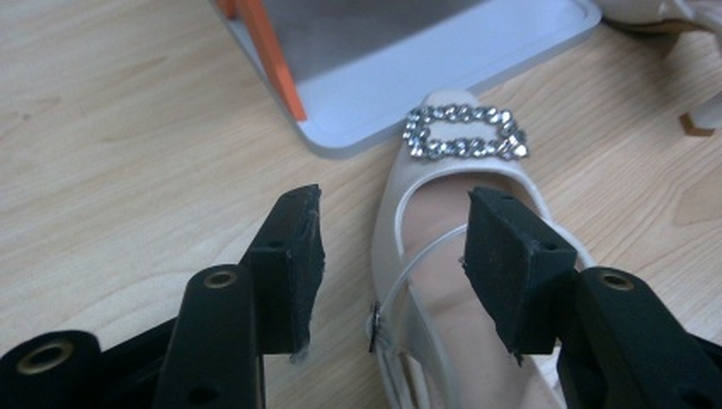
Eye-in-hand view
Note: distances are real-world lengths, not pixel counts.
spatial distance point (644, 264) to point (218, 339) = 8.7 inches.
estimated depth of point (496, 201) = 3.6 inches.
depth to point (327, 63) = 9.7 inches.
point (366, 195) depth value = 8.3 inches.
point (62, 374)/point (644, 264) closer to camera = Point (62, 374).
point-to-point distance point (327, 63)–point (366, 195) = 3.9 inches.
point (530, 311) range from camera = 3.0 inches.
